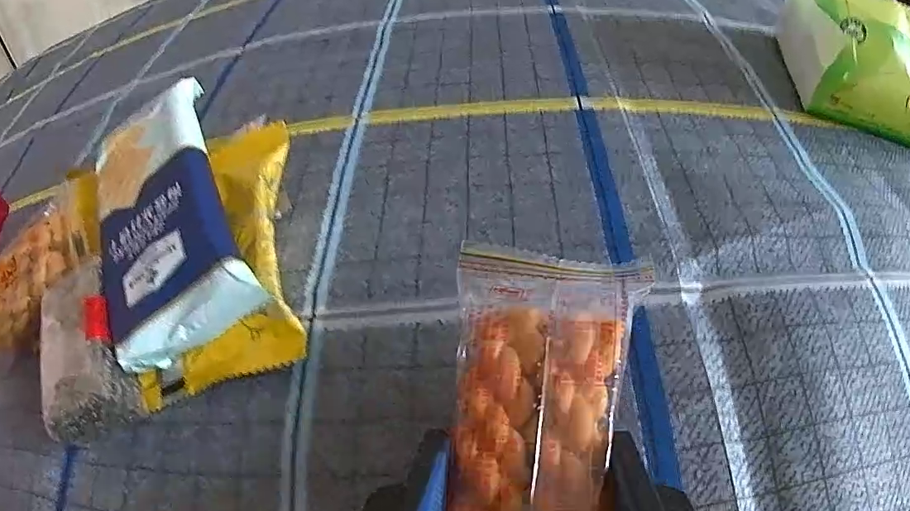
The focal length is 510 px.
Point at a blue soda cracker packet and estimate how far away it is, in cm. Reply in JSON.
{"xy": [179, 284], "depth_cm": 13.2}
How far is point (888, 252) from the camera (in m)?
0.175
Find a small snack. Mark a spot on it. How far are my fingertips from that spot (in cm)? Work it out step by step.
Where the fingertips would meet: pixel (530, 449), depth ≈ 12.9 cm
Small snack: pixel (546, 328), depth ≈ 12.1 cm
Forward = object depth - fingertip depth = 12.1 - 12.9 = -0.8 cm
Right of the fingertips ≈ 0.4 cm
Down from the fingertips ≈ -3.2 cm
Total distance = √(forward² + right² + down²) = √((-0.8)² + 0.4² + (-3.2)²) = 3.3 cm
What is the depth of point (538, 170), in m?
0.196
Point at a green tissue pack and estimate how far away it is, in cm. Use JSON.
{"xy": [868, 63], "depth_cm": 19.2}
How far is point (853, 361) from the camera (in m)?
0.148
